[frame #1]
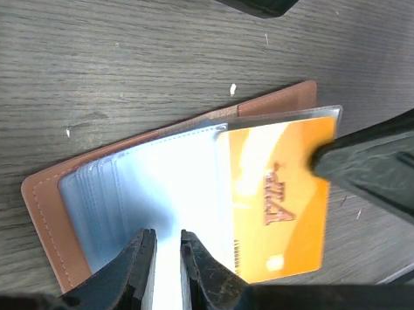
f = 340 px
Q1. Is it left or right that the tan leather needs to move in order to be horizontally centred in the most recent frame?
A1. Right.

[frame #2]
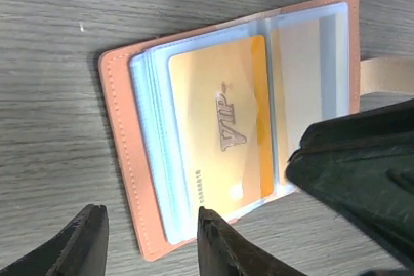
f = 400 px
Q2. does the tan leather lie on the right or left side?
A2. Right.

